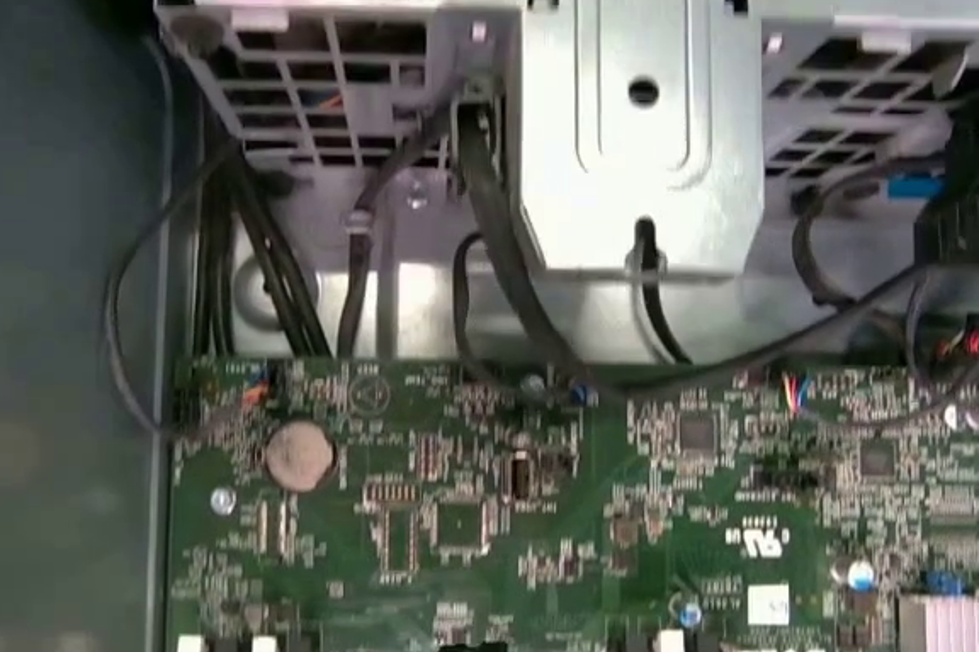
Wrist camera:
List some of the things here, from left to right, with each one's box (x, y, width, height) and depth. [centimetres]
1. black cable: [192, 197, 20, 160]; 22.3 cm
2. black cable: [204, 258, 24, 99]; 22.1 cm
3. black cable: [211, 183, 25, 174]; 22.3 cm
4. black cable: [229, 160, 102, 197]; 21.8 cm
5. black cable: [337, 105, 113, 253]; 18.3 cm
6. black cable: [452, 233, 68, 163]; 21.6 cm
7. black cable: [459, 115, 467, 286]; 13.9 cm
8. black cable: [637, 219, 55, 144]; 13.2 cm
9. black cable: [792, 155, 153, 186]; 20.2 cm
10. black cable: [801, 360, 178, 71]; 20.7 cm
11. black cable: [904, 273, 31, 121]; 20.8 cm

